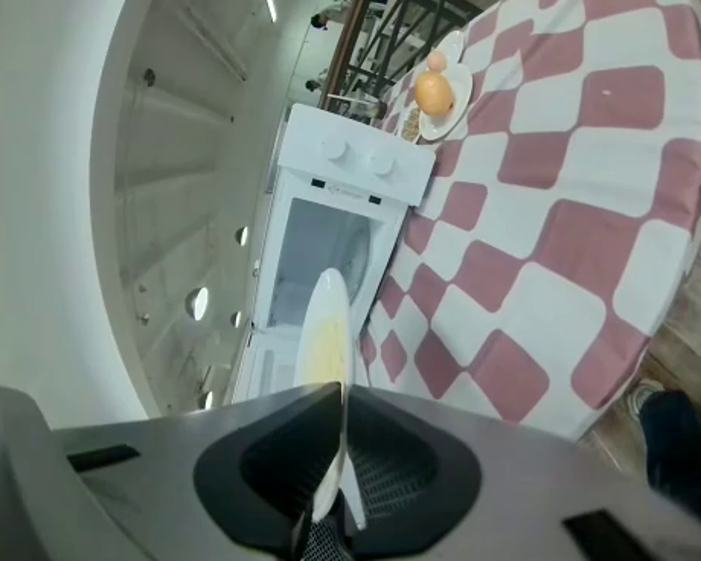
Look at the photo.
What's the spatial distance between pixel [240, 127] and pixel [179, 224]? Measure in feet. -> 7.6
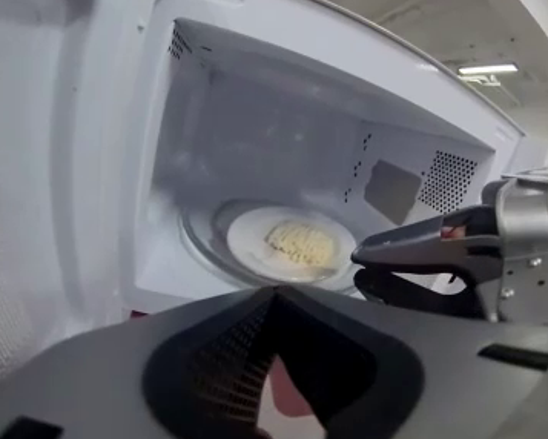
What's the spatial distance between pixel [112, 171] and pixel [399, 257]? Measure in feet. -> 0.6
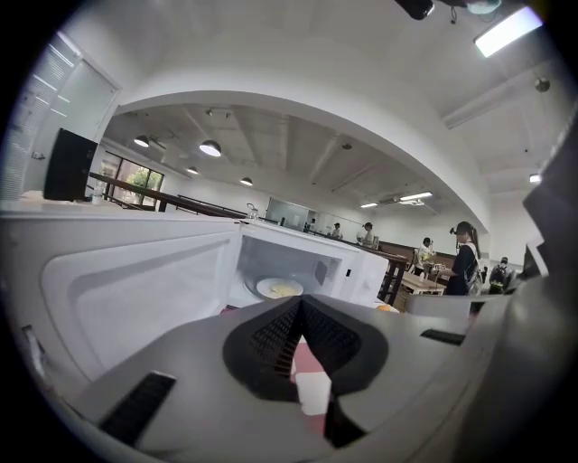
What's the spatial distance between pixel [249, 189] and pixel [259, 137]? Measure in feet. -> 6.2
